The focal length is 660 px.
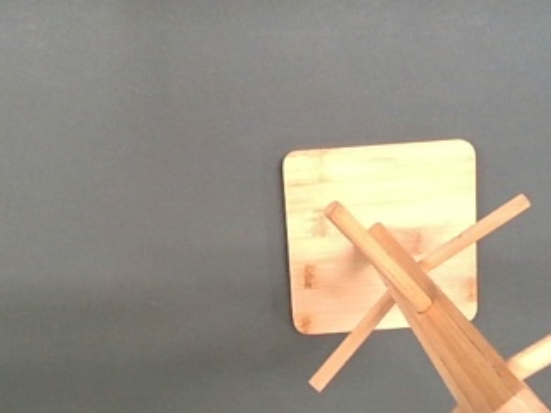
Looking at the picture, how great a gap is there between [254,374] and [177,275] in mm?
114

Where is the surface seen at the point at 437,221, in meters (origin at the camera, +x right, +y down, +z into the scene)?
(0.137, 0.014, 0.568)

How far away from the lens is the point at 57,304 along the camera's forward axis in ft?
1.91

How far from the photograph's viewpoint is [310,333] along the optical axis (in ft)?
1.90

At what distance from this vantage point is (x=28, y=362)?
0.59 m

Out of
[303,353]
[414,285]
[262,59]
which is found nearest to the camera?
[414,285]

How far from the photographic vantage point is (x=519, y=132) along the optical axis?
567 millimetres

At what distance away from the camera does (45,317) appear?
58.4 cm

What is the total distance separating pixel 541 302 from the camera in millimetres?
590

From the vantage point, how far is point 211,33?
1.805 feet

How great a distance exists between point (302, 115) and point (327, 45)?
61 millimetres

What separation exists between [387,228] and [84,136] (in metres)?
0.27

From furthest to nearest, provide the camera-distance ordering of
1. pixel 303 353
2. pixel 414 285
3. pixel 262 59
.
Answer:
pixel 303 353
pixel 262 59
pixel 414 285

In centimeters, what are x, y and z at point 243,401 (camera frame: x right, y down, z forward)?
(-2.9, 17.8, 59.8)

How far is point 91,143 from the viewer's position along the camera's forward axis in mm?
562

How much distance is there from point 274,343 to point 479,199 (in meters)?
0.22

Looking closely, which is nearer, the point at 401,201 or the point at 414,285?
the point at 414,285

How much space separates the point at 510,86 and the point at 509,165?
0.07 meters

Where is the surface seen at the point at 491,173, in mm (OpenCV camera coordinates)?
(184, -27, 572)

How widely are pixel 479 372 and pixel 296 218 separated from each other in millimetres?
307

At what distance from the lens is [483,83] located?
560 mm

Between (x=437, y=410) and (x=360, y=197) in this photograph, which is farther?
(x=437, y=410)
